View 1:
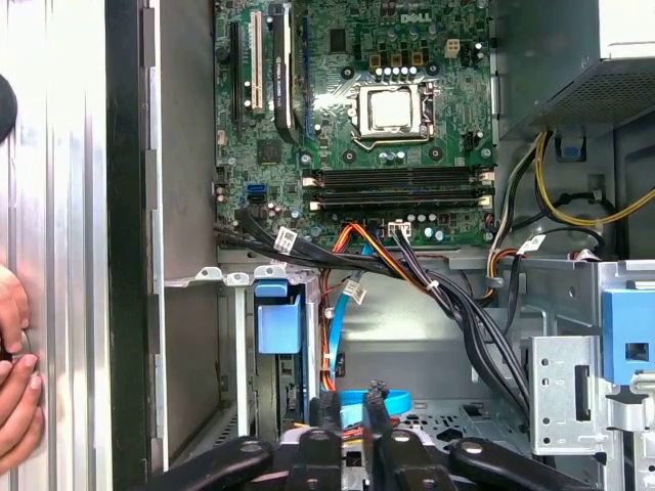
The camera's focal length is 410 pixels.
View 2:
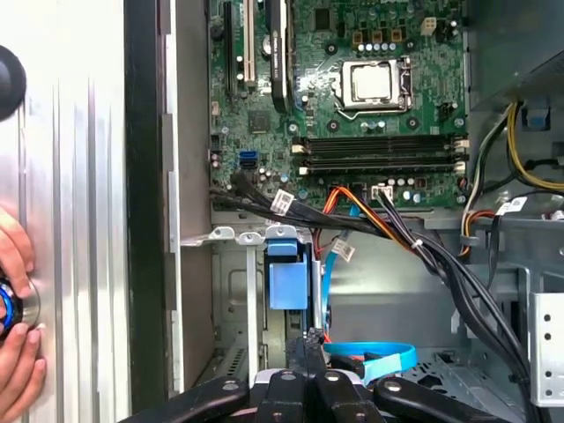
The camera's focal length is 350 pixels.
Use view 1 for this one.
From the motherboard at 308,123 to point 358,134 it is 45 mm.
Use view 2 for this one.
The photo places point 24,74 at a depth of 368 mm.
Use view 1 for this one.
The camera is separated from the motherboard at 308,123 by 352 mm.
